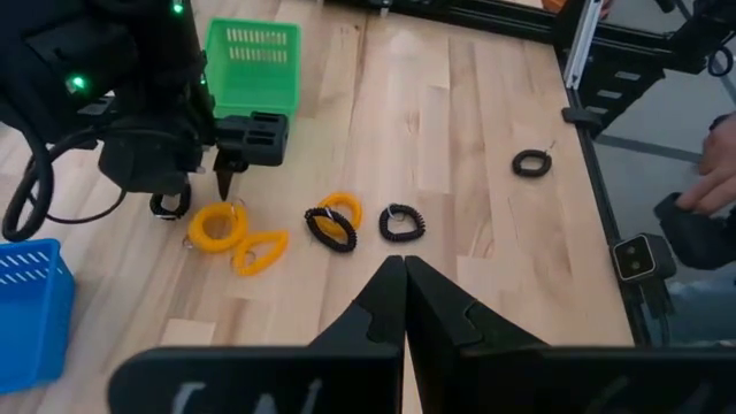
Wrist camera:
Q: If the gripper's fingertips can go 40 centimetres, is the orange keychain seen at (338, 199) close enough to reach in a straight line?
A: Yes.
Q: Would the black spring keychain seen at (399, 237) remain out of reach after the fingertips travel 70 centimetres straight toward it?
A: No.
